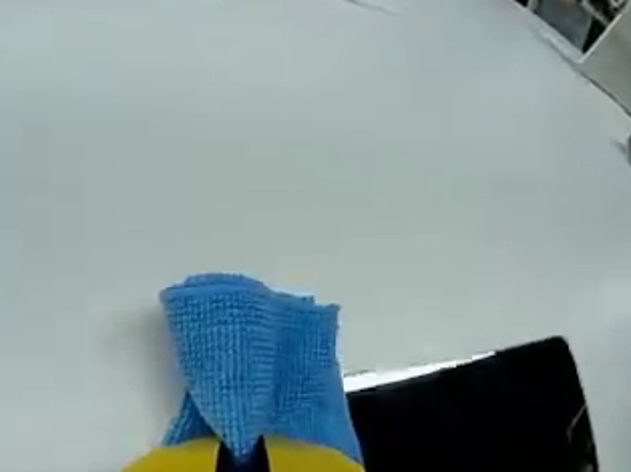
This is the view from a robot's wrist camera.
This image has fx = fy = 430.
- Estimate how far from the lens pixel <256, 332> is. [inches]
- Estimated at 4.9 in.
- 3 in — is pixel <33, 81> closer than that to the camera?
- No.
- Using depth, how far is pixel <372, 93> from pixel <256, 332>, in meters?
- Approximately 0.226 m.
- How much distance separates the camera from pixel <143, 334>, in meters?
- Approximately 0.138 m.
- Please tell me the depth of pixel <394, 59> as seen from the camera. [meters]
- Pixel <394, 59> sits about 0.353 m away.
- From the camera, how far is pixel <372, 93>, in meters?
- Its depth is about 0.297 m.
